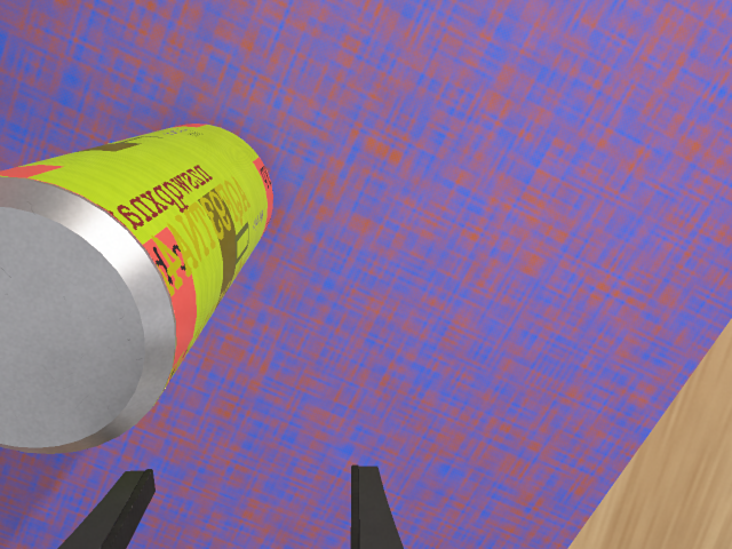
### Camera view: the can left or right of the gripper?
left

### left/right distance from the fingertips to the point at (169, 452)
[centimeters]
left by 5.9

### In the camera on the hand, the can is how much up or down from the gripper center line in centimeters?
up by 5.2

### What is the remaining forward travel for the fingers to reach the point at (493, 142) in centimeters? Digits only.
11.4

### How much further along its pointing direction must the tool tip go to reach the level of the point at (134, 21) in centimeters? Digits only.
11.5

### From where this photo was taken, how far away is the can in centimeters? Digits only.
10.2

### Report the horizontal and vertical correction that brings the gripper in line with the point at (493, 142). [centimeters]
right by 7.4 / up by 6.4

